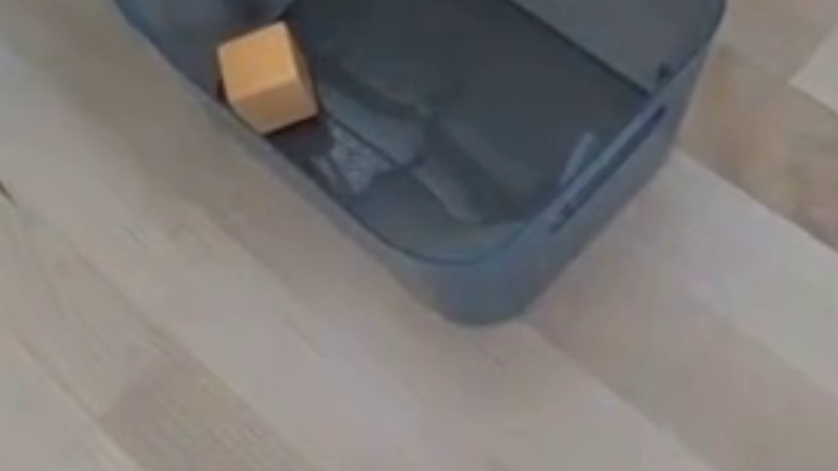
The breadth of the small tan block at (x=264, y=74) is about 0.032 m.
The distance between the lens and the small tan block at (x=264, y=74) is 0.396 m.
